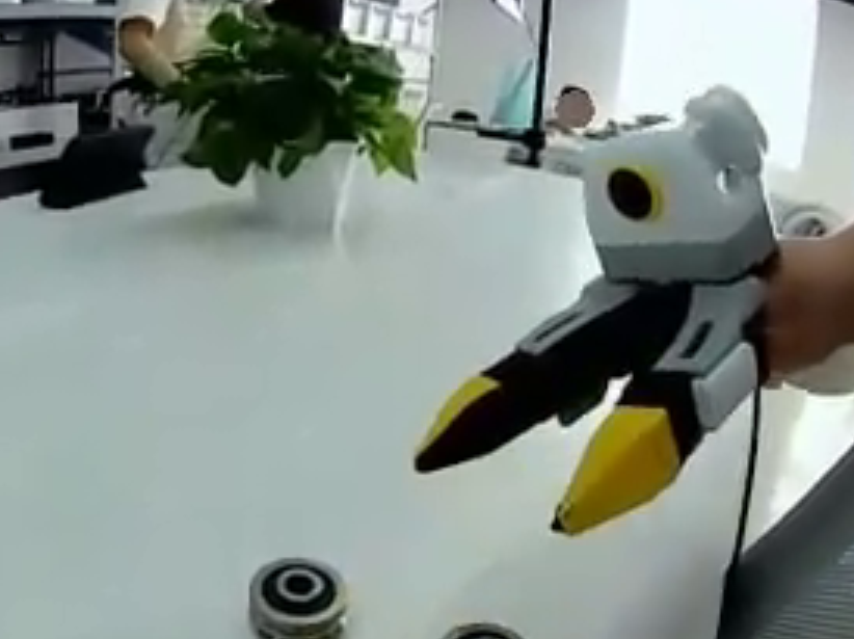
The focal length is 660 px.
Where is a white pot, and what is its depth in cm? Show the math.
Pixel: (307, 204)
Edge pixels: (257, 188), (347, 188)
Size in pixels = 347 - 257 = 90 px
Physical size ≈ 12.8 cm
Depth = focal length · physical size / size in pixels = 660 · 12.8 / 90 = 93.9 cm
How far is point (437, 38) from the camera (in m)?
4.76
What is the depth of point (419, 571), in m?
0.31
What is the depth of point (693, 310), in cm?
23.1
